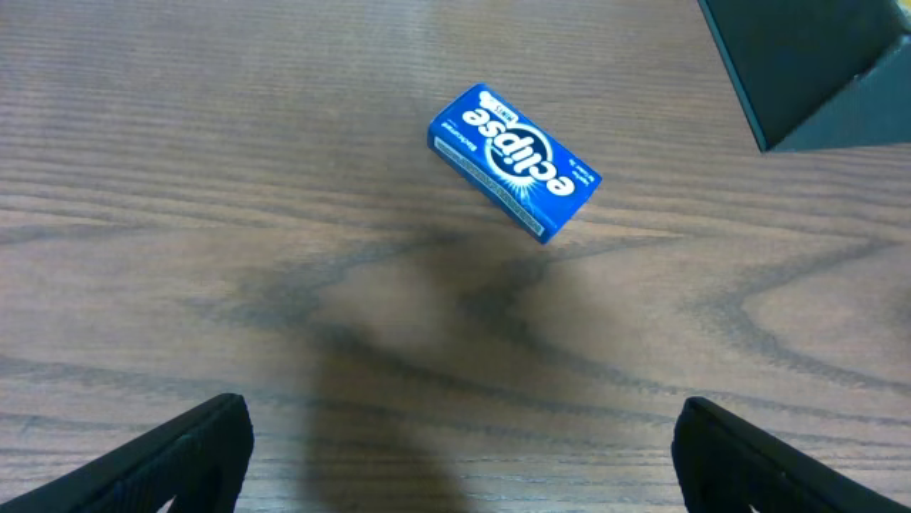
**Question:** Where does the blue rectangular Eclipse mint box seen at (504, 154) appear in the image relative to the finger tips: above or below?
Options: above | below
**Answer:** above

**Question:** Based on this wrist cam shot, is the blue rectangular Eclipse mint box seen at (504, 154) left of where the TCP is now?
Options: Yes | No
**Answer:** No

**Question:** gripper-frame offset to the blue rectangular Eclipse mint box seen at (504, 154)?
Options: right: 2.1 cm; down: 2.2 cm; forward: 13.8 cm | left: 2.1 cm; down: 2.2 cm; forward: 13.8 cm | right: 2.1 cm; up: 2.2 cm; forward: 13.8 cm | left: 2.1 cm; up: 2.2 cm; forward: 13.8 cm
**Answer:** right: 2.1 cm; up: 2.2 cm; forward: 13.8 cm

